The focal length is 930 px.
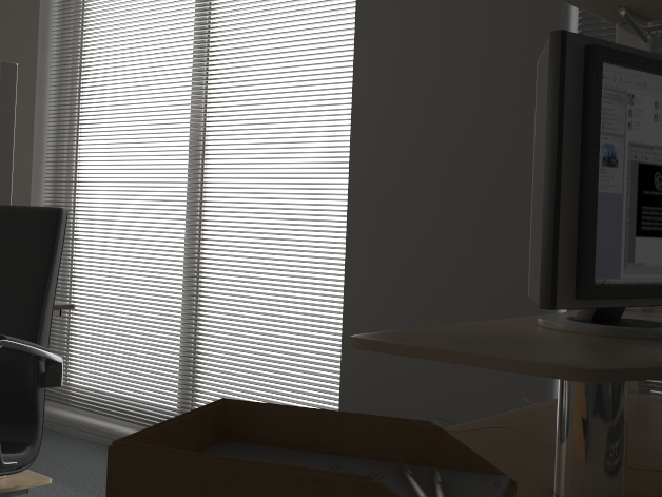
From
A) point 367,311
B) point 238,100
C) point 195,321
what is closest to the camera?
point 367,311

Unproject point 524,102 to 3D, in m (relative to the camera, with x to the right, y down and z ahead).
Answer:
(0.61, -0.46, 2.94)

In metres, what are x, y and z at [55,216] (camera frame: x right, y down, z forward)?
(-0.67, -0.08, 2.24)

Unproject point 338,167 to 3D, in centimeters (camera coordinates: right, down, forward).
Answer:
(3, -30, 349)

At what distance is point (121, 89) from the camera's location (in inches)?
177

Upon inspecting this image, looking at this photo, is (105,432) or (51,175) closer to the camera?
(105,432)

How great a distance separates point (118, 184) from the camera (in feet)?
14.7

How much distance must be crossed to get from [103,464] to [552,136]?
10.1 feet

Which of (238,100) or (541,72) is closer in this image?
(541,72)

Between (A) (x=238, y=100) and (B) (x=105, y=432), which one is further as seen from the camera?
(B) (x=105, y=432)

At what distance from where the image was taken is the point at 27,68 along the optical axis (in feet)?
15.3

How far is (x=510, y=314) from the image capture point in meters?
2.97

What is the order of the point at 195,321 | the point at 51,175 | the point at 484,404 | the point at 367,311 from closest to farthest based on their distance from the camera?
1. the point at 484,404
2. the point at 367,311
3. the point at 195,321
4. the point at 51,175

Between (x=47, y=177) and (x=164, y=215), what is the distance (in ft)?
2.55

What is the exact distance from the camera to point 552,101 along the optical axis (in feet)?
4.12

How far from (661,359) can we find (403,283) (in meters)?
2.09

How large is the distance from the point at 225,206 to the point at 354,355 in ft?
3.01

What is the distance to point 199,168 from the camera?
13.0 ft

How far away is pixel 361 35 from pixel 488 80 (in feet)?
1.85

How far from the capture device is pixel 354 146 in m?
3.36

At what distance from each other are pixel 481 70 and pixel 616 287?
6.03 ft

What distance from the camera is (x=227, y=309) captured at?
3847 mm

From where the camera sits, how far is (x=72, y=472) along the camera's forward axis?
12.3ft
